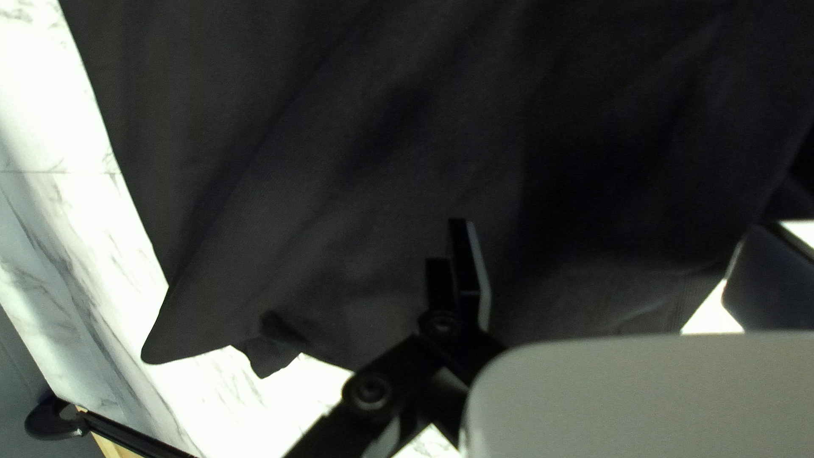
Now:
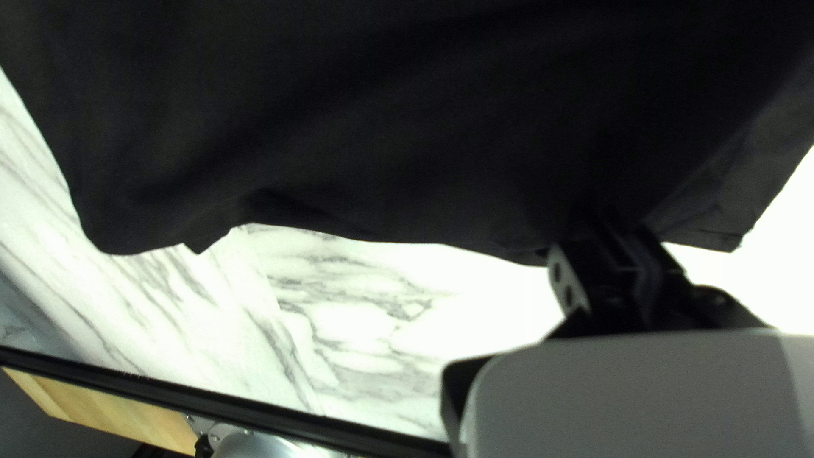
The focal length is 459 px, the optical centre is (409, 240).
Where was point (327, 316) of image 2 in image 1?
hidden
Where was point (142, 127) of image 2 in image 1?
[238, 289]
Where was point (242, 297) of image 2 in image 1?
[295, 412]
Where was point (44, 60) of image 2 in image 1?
[179, 233]
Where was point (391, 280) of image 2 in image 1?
hidden
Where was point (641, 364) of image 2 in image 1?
on the gripper
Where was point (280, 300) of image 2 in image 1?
hidden
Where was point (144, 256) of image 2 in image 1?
[222, 367]
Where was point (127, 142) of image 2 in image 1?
[226, 297]
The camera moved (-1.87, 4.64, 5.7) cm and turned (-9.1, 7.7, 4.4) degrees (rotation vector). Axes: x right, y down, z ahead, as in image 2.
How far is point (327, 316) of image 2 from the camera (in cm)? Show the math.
Match in image 1: hidden, so can't triangulate
Estimated depth ≈ 27.5 cm
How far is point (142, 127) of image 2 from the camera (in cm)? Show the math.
Match in image 1: (238, 289)
Lens distortion: small
With the camera's turn undone = (238, 289) rotated by (9.1, -7.7, -4.4) degrees = (167, 233)
Parallax in y = 233 − 127 = 106 px
Pixels from centre = 233 − 240 = -7 px
Depth = (focal length × move down − pixels from centre × move ahead) ÷ parallax = (459 × 4.64 − (-7) × 5.7) ÷ 106 = (2129.76 − (-39.9)) ÷ 106 = 2169.66 ÷ 106 = 20.5 cm
